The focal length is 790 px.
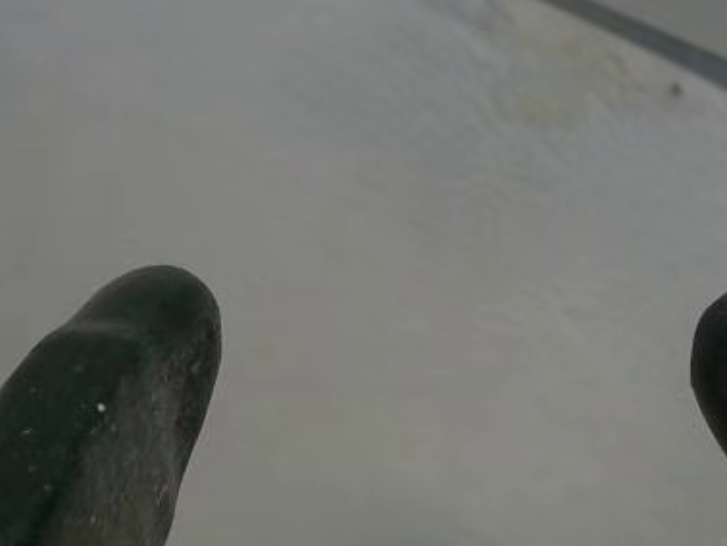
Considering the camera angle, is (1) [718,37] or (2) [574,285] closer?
(1) [718,37]

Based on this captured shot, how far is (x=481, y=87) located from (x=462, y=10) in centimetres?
3.4

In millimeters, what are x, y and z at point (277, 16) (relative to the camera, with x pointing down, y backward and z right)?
(-111, -334, -37)

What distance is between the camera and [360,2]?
12.82 inches

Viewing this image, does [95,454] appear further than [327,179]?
No

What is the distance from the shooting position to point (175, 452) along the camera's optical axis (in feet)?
0.294

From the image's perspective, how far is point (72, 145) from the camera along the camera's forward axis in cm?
38.0

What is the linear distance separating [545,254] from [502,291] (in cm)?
2.8

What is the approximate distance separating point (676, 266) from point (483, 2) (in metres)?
0.151

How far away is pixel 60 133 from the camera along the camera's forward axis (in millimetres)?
378

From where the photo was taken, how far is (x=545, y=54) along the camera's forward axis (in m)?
0.322

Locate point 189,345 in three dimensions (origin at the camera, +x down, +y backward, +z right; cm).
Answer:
(0.8, -9.2, -2.0)

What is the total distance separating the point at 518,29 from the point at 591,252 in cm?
11.0

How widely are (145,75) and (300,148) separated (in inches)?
3.06

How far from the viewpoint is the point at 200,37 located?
344mm

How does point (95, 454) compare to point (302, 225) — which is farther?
point (302, 225)

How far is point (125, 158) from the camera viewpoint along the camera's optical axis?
379mm

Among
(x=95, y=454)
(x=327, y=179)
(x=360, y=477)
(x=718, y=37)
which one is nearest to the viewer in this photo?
(x=95, y=454)

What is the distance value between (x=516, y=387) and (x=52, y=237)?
249 millimetres

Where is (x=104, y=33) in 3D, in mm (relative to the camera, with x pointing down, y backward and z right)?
(-108, -351, -115)

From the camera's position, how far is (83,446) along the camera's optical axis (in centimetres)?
6.5

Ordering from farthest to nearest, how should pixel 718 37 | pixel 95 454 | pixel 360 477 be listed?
pixel 360 477
pixel 718 37
pixel 95 454

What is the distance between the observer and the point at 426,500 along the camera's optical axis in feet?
1.467
